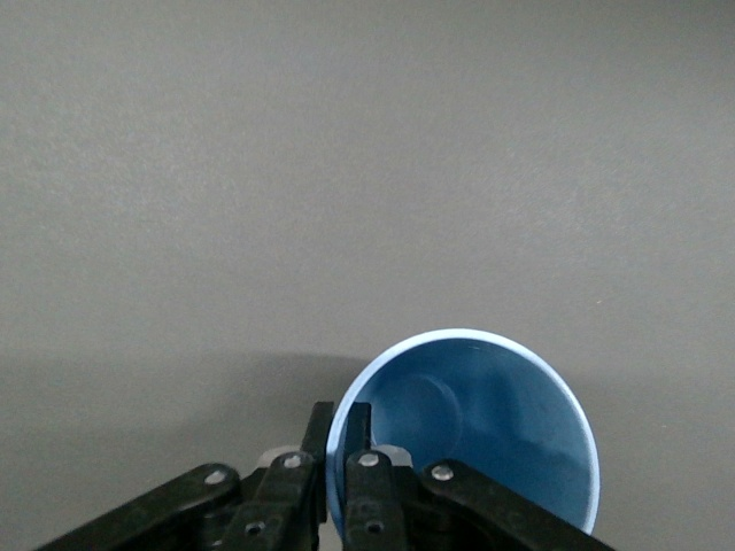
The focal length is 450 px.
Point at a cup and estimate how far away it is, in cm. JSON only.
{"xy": [465, 395], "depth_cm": 20.2}
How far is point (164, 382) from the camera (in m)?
0.23
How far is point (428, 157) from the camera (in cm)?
24.5
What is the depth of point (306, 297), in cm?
23.7
